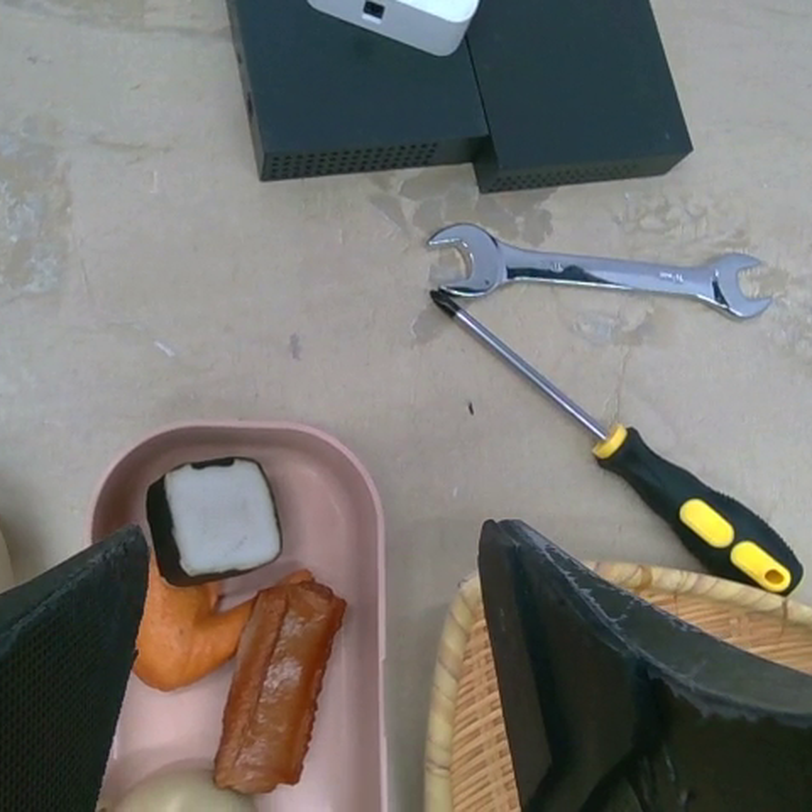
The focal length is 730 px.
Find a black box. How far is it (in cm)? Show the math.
Location: (361, 105)
Edges: (243, 91), (472, 70)
Size in pixels = √((472 − 243)² + (91 − 70)²) = 230 px
Physical size ≈ 10.1 cm
Distance from the camera = focal length × physical size ÷ size in pixels = 730 × 10.1 ÷ 230 = 32.1 cm
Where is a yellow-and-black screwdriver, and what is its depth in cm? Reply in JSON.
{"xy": [735, 542], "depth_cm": 30.0}
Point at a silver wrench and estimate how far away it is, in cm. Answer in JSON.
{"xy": [504, 263], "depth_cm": 32.9}
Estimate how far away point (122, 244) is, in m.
0.300
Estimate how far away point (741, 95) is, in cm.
37.9
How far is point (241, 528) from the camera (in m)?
0.256
